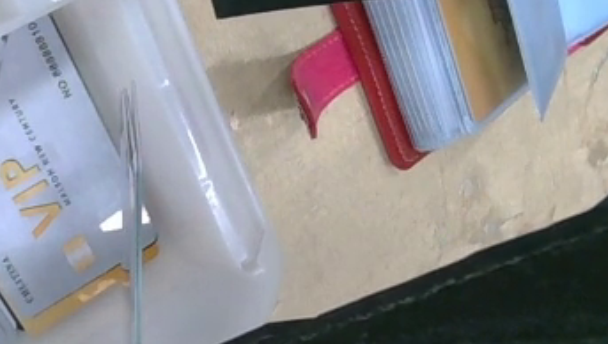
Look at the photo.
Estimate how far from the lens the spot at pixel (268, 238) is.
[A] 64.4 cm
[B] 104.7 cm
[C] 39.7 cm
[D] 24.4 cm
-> [D]
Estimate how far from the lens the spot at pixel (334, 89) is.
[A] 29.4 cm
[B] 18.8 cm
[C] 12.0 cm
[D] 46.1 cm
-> [A]
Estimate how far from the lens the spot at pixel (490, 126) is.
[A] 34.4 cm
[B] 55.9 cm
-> [A]
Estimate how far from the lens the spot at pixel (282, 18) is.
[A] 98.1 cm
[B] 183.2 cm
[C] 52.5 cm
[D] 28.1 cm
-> [D]
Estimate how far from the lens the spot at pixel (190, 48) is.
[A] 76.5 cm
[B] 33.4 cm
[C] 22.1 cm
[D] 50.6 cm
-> [C]
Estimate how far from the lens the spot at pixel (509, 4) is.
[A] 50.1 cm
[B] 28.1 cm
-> [B]
